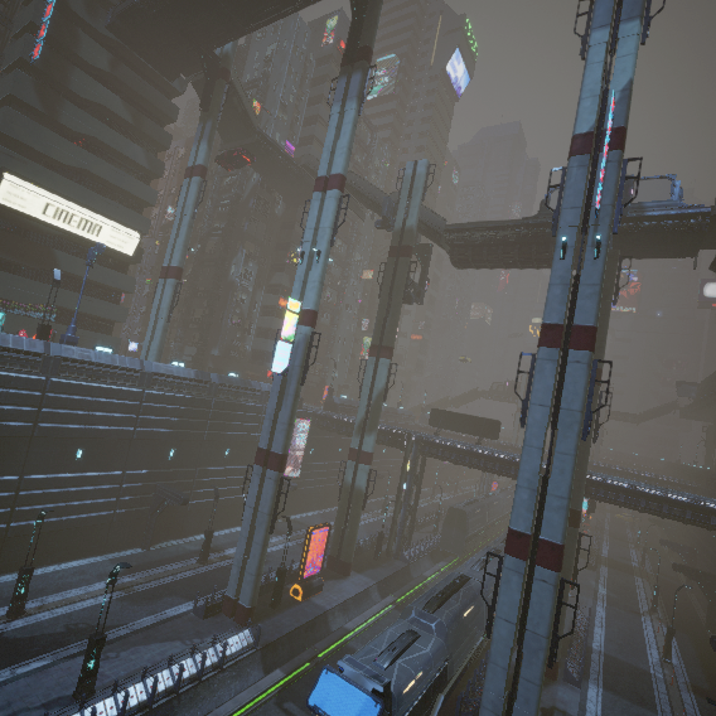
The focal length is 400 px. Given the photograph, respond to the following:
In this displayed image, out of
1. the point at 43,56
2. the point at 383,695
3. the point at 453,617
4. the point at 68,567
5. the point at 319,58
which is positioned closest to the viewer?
the point at 383,695

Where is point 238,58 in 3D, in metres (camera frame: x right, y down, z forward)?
(-15.83, -40.10, 55.73)

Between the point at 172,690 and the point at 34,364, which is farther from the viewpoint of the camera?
the point at 34,364

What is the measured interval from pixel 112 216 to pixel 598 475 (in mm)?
47027

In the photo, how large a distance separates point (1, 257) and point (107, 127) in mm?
14557

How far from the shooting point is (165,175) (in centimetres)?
6277

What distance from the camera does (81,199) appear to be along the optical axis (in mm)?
35977

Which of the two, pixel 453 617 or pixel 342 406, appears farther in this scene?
pixel 342 406

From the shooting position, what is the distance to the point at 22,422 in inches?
965

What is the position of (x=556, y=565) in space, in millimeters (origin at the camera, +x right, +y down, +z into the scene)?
(7930, 8267, 15576)

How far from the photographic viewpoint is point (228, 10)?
104 feet

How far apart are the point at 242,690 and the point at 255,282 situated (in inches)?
1721

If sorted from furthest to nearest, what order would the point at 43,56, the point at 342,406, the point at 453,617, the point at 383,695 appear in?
the point at 342,406 → the point at 43,56 → the point at 453,617 → the point at 383,695

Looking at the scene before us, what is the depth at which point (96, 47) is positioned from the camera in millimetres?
35812

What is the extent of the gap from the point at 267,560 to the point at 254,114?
138 feet

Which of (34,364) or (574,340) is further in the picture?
(34,364)

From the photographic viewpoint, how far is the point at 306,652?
2277 cm

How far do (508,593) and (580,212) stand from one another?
16.7 m

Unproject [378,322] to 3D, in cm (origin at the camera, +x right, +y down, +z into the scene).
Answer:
(191, -308, 3522)

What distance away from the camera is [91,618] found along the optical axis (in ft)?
72.1

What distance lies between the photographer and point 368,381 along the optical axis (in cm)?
3460

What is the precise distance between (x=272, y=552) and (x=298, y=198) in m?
40.6

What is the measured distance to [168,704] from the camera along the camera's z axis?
686 inches
